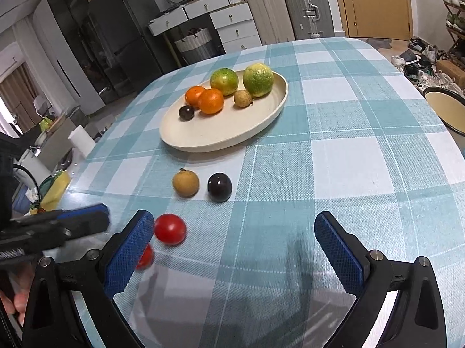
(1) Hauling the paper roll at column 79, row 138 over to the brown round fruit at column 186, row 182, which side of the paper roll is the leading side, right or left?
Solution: right
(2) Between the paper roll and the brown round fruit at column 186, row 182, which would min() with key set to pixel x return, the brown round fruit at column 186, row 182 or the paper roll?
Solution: the paper roll
